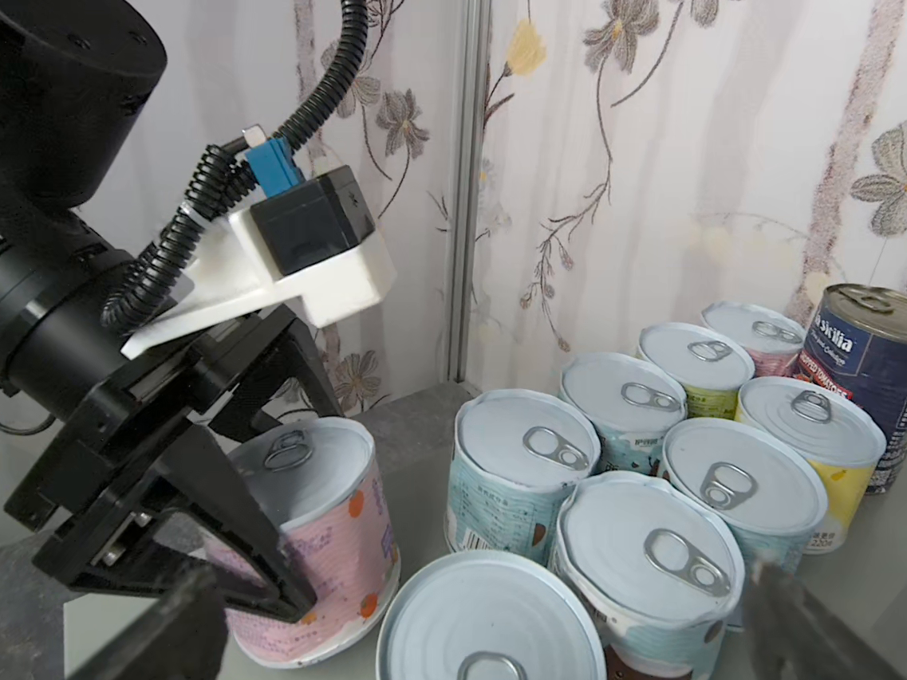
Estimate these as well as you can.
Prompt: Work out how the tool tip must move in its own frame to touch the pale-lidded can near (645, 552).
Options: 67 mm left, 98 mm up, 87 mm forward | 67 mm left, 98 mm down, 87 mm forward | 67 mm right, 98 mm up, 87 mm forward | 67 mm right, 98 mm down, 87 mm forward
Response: 67 mm right, 98 mm down, 87 mm forward

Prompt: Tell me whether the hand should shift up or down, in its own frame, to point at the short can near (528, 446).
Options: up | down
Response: down

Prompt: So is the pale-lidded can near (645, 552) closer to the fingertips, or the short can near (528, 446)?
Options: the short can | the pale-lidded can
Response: the pale-lidded can

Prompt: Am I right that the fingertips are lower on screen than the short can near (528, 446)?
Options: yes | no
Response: yes

